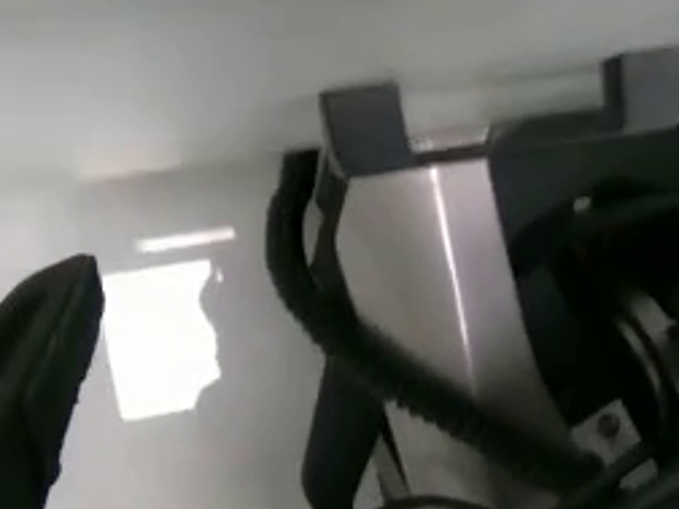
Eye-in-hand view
Going by depth from the camera, is the spot at (168, 488) the nearer one relative to the spot at (443, 429)?

no

Is the spot at (489, 267) at less than 340 millimetres from the camera?

no

Looking at this photo, would you say the spot at (136, 467) is nearer to the camera than the spot at (577, 206)?

no

In this picture, how far from the camera is the spot at (262, 364)?

624 millimetres

Less than 230 millimetres between the lens and the spot at (424, 337)?

no

what is distance between the spot at (489, 267) and the spot at (424, 337)

50 millimetres

